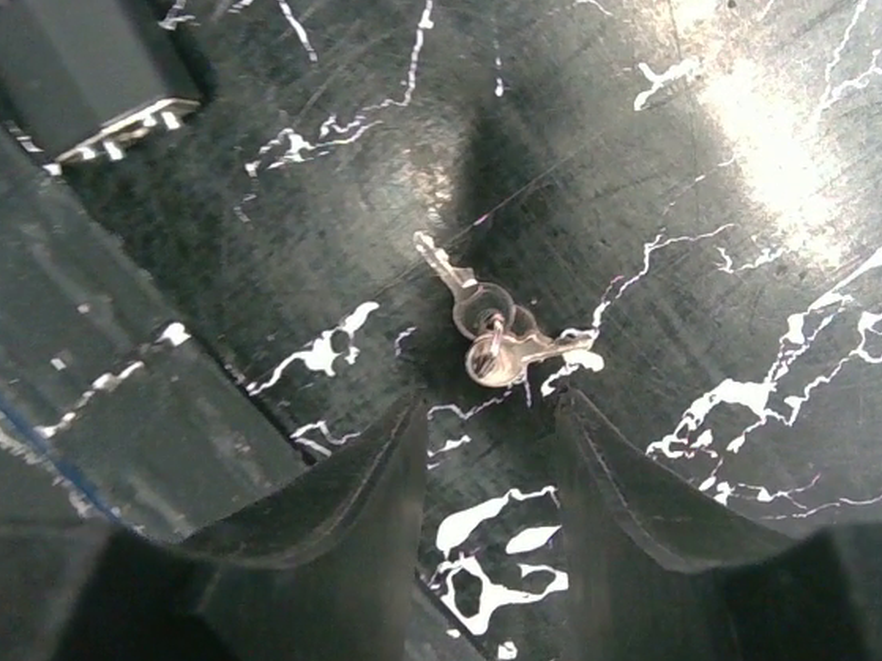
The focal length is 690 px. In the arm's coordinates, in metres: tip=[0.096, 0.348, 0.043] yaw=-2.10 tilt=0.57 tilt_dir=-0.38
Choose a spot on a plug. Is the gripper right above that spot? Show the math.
Plug: pixel (89, 49)
Spot straight below the gripper: (499, 359)
Gap right in the image ~ -0.085 m
Gap up in the image ~ 0.073 m
Image right, in the arm's axes = (cos(yaw), sin(yaw)) = (cos(-2.10), sin(-2.10)) = (-0.505, -0.863)
Image up, in the arm's axes = (-sin(yaw), cos(yaw)) = (0.863, -0.505)
Move = gap right * image right + gap up * image up = -0.085 * (-0.505, -0.863) + 0.073 * (0.863, -0.505) = (0.106, 0.036) m
Goal = tip + move = (0.096, 0.348) + (0.106, 0.036) = (0.202, 0.384) m
Distance to move = sqrt(0.106**2 + 0.036**2) = 0.112 m
Lined up (within 0.02 m)? 0.112 >= 0.02, so no
